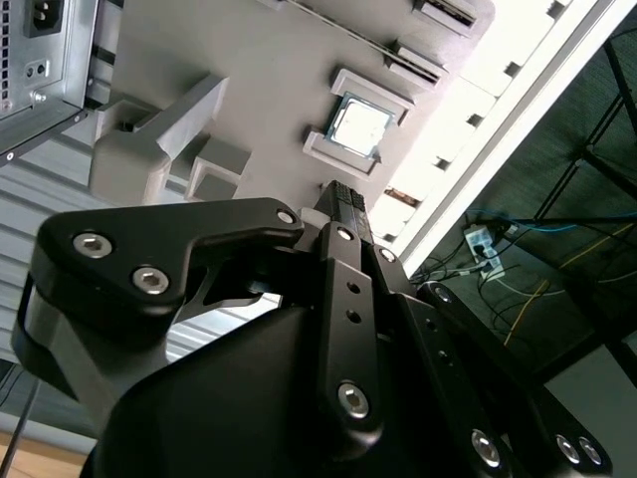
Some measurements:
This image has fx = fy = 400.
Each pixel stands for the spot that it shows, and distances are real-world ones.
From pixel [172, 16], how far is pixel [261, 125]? About 9.0 cm.
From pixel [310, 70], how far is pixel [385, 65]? About 5.2 cm.
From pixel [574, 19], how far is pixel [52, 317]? About 32.2 cm.
